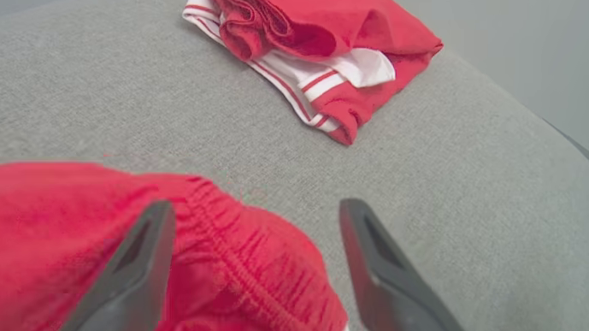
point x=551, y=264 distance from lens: 320 mm
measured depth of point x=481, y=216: 318 mm
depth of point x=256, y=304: 118 mm
